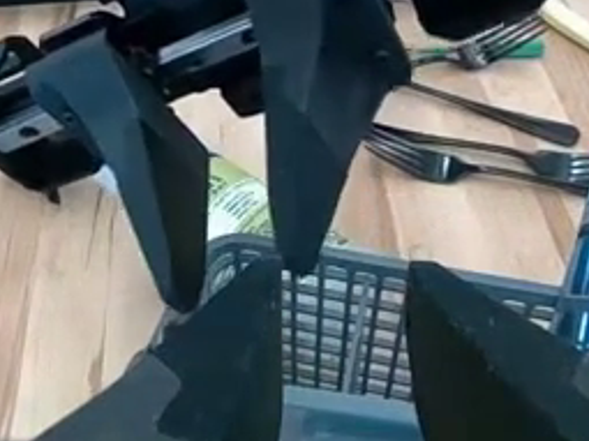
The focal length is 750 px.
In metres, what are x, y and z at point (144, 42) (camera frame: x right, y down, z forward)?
(-0.044, -0.053, 0.218)

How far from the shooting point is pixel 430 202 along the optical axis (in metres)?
0.469

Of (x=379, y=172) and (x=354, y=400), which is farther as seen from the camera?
(x=379, y=172)

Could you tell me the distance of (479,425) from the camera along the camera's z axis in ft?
0.262

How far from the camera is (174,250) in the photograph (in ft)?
0.581

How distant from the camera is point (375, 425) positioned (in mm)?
179

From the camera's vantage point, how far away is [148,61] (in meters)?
0.218

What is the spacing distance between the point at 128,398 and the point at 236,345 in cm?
1.4

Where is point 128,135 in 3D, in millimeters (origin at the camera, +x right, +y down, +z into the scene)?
(-42, -21, 186)

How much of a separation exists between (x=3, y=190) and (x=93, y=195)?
5.9cm

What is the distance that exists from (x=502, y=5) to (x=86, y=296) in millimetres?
298

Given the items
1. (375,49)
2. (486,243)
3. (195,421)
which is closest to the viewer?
(195,421)

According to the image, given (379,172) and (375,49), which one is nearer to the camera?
(375,49)

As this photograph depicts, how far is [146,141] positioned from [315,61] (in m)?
0.046

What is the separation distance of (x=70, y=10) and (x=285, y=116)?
47.8 cm

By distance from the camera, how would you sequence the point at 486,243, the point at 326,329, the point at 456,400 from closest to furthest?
the point at 456,400
the point at 326,329
the point at 486,243

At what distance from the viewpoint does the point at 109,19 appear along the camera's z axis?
208mm

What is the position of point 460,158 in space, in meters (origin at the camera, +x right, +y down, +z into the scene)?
(0.107, -0.041, 0.489)

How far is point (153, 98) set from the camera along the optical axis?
0.675 feet

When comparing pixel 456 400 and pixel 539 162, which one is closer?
pixel 456 400

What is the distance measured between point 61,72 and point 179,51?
0.119 ft

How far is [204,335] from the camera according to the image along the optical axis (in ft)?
0.260

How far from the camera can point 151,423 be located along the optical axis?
62mm
